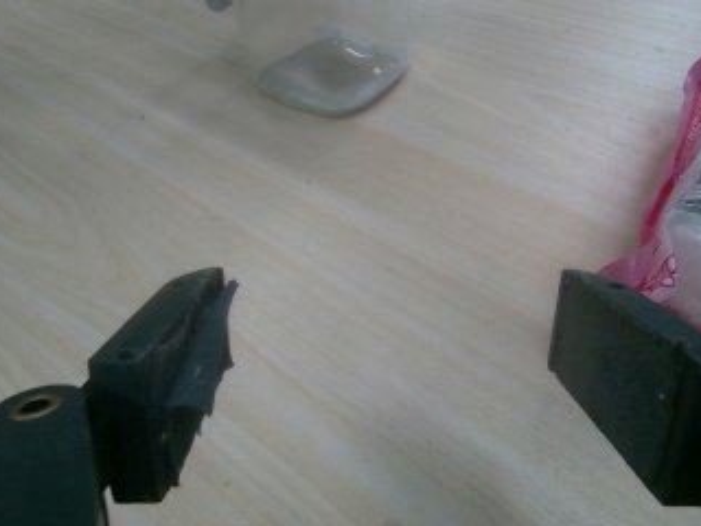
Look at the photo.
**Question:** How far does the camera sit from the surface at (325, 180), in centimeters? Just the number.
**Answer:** 20.7

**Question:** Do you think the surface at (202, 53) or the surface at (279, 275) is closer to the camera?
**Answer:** surface at (279, 275)

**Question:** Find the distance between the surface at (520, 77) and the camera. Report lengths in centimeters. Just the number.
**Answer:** 24.4

